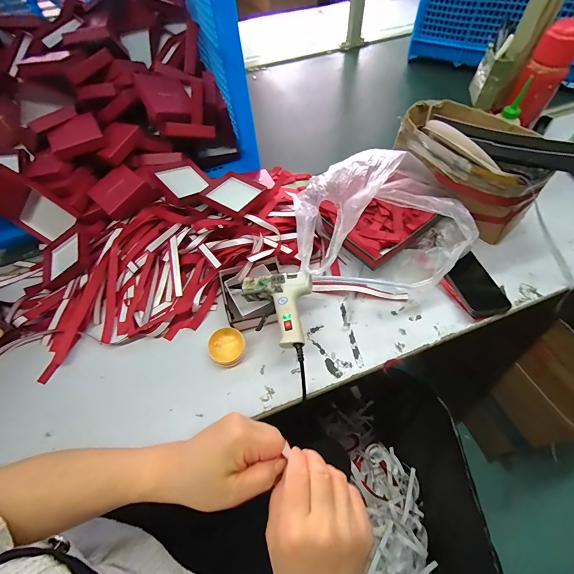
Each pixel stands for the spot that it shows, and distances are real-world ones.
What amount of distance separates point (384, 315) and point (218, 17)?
0.543 metres

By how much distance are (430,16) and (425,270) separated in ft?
2.925

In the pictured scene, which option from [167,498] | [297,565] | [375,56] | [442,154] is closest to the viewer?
[297,565]

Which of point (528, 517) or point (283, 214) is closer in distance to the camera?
point (283, 214)

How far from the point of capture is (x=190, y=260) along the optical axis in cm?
53.9

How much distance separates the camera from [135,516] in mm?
393

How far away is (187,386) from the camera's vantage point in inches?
17.30

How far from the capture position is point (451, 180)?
1.751 ft

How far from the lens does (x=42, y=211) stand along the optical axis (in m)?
0.570

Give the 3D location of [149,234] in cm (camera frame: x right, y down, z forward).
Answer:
(-25.1, -9.7, 55.9)

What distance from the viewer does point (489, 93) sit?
0.641m

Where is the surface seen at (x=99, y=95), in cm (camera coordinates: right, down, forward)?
(-38.3, -39.2, 62.6)

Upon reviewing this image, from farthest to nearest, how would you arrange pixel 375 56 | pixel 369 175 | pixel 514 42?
pixel 375 56, pixel 514 42, pixel 369 175

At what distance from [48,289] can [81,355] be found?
0.143 metres

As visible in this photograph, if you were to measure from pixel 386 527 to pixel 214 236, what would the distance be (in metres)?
0.735

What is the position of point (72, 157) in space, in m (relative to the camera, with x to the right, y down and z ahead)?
(-0.402, -0.242, 0.573)

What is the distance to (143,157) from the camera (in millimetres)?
622

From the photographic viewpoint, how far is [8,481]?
27.2 centimetres

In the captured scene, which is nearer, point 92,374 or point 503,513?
point 92,374

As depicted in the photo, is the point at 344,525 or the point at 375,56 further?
the point at 375,56

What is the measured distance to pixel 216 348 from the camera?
0.460 metres

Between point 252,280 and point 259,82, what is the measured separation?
2.703ft

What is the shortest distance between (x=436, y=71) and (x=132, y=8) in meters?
0.893
